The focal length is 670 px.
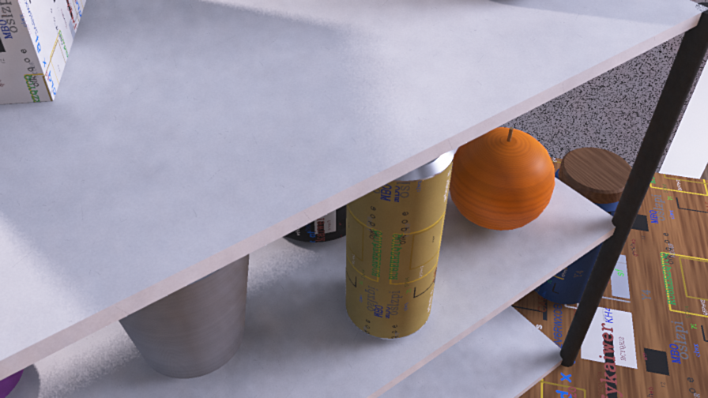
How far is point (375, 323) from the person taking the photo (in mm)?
388

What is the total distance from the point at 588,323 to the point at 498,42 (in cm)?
30.4

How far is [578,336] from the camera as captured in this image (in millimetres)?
559

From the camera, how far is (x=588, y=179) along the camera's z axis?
1.801 ft

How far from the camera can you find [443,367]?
22.79 inches

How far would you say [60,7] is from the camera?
1.024ft

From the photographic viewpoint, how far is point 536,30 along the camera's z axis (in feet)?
1.127

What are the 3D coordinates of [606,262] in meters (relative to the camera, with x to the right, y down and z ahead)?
(0.188, 0.047, 0.496)

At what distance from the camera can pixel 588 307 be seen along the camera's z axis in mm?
533

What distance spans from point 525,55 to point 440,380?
33.3cm

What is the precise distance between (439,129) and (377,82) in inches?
1.70

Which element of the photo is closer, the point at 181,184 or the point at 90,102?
the point at 181,184

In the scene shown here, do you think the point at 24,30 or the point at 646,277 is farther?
the point at 646,277

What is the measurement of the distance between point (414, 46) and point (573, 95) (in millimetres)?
805

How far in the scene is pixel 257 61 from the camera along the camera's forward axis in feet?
1.043

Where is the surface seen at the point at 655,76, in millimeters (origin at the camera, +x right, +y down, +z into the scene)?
(458, -185, 1011)

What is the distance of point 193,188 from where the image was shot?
0.825ft

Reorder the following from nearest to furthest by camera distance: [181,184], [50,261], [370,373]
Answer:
[50,261] → [181,184] → [370,373]

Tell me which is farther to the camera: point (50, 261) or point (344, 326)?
point (344, 326)

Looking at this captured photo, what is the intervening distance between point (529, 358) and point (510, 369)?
0.022 metres

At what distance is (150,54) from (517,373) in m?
0.413

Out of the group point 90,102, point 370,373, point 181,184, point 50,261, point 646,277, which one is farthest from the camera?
point 646,277

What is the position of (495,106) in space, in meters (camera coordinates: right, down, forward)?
(0.062, -0.041, 0.293)
